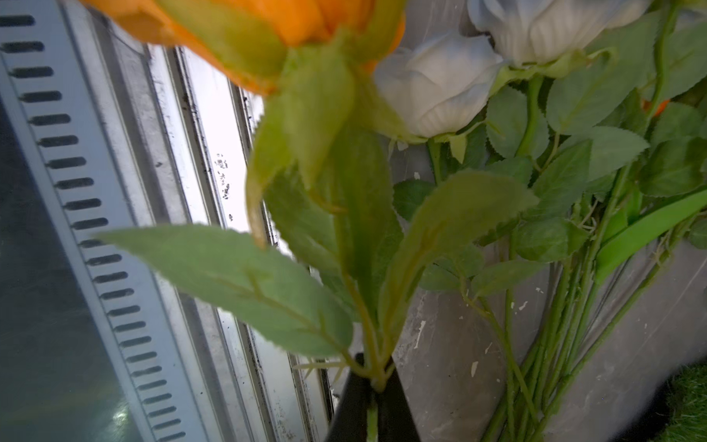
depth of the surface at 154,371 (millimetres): 193
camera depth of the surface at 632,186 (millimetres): 185
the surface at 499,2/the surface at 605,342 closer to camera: surface at 499,2
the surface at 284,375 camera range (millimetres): 216
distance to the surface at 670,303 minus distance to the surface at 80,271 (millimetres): 114
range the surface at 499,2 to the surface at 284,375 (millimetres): 270
